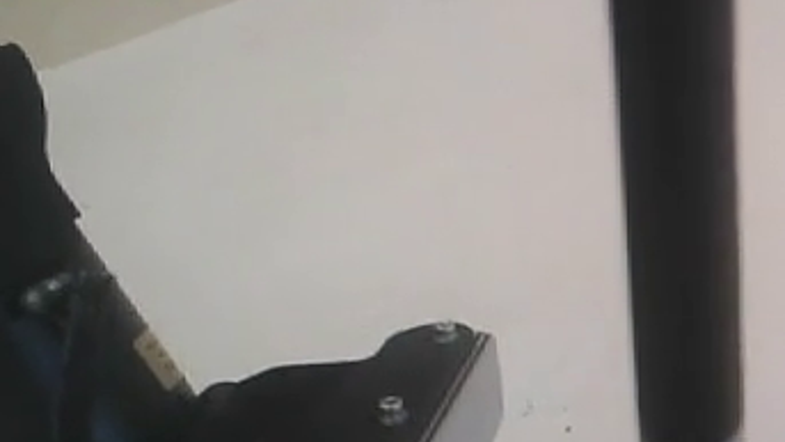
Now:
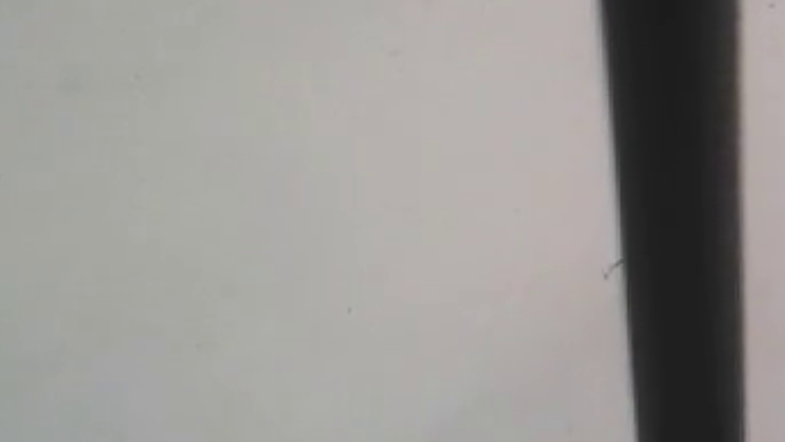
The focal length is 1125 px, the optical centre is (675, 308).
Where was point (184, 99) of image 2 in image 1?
hidden
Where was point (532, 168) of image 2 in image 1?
out of view
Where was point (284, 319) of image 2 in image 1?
hidden
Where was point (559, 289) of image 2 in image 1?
out of view
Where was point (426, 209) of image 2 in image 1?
out of view
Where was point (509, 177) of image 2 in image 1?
out of view
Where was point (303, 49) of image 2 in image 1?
out of view
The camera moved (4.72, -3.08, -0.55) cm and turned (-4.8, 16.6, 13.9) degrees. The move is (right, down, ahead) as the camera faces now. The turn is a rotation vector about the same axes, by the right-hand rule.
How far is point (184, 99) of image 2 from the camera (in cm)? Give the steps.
Match in image 1: hidden, so can't triangulate
Depth ≈ 63.3 cm
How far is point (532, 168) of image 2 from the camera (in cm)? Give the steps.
Match in image 1: out of view, so can't triangulate
Depth ≈ 54.1 cm
